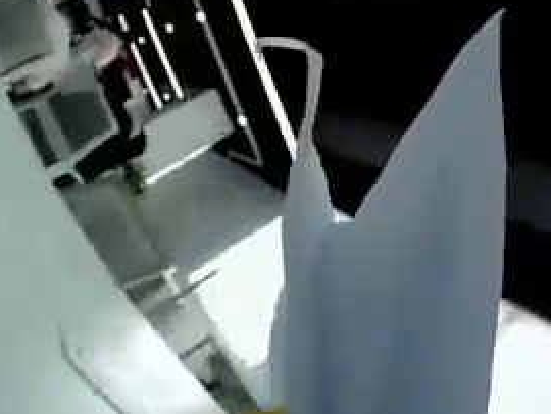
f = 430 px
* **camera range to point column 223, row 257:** 4.9 meters
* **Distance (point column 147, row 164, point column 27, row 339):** 5.8 meters
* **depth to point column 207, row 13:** 5.1 meters
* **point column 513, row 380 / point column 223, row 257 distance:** 3.4 meters
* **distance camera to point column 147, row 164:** 5.9 meters
